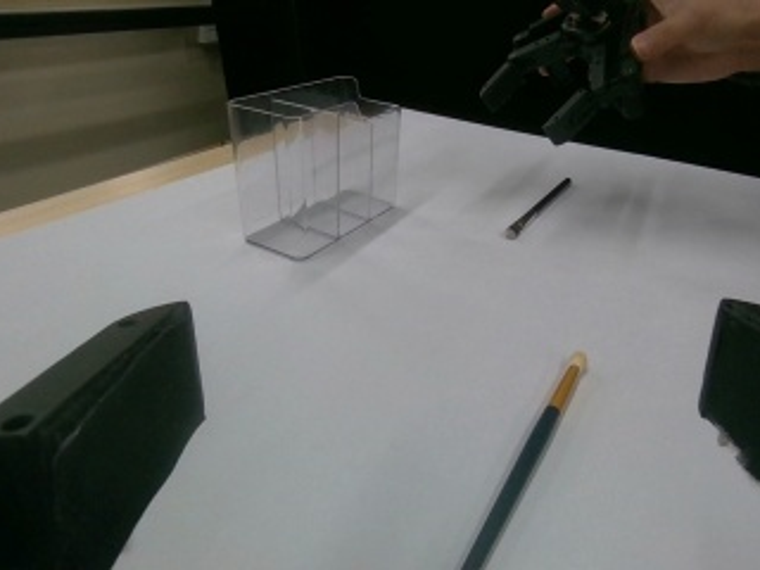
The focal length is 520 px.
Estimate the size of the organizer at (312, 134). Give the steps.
True size ≈ 12.8 cm
Edges: (309, 84), (332, 243)
Size in pixels = sqrt((332 - 309)^2 + (243 - 84)^2) = 161 px
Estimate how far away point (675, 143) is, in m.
0.838
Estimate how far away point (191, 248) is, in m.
0.372
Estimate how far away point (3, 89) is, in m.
1.273
